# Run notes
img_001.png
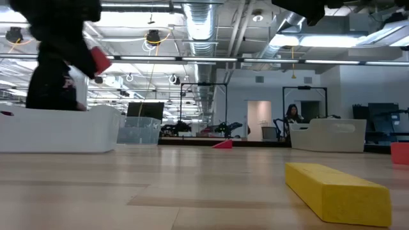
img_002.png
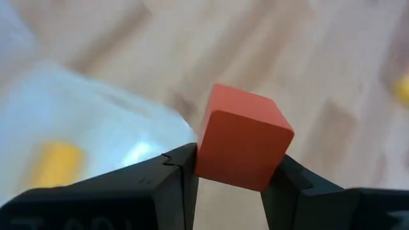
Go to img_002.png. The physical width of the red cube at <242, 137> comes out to 0.030 m.
